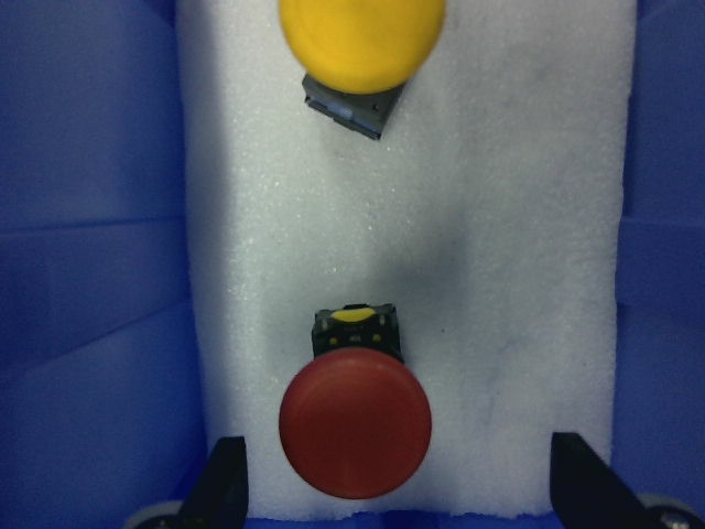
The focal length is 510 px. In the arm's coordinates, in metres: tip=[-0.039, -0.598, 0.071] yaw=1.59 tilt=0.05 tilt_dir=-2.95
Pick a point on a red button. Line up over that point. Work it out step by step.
Red button: at (356, 412)
Spot straight below the gripper: (395, 449)
Error right in the image: about -0.011 m
Error up in the image: about 0.024 m
Image right, in the arm's axes = (cos(yaw), sin(yaw)) = (cos(1.59), sin(1.59)) = (-0.019, 1.000)
Image up, in the arm's axes = (-sin(yaw), cos(yaw)) = (-1.000, -0.019)
Move = error right * image right + error up * image up = -0.011 * (-0.019, 1.000) + 0.024 * (-1.000, -0.019) = (-0.024, -0.011) m
New position = tip + move = (-0.039, -0.598) + (-0.024, -0.011) = (-0.063, -0.609) m
Length of the move = sqrt((-0.024)^2 + (-0.011)^2) = 0.026 m
Lined up before the move (within 0.02 m)? 0.026 >= 0.02, so no
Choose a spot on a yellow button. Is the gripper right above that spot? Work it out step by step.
Yellow button: at (360, 46)
Spot straight below the gripper: (395, 449)
Error right in the image: about -0.007 m
Error up in the image: about 0.110 m
Image right, in the arm's axes = (cos(yaw), sin(yaw)) = (cos(1.59), sin(1.59)) = (-0.019, 1.000)
Image up, in the arm's axes = (-sin(yaw), cos(yaw)) = (-1.000, -0.019)
Move = error right * image right + error up * image up = -0.007 * (-0.019, 1.000) + 0.110 * (-1.000, -0.019) = (-0.110, -0.009) m
New position = tip + move = (-0.039, -0.598) + (-0.110, -0.009) = (-0.149, -0.607) m
Length of the move = sqrt((-0.110)^2 + (-0.009)^2) = 0.110 m
Lined up (within 0.02 m)? 0.110 >= 0.02, so no
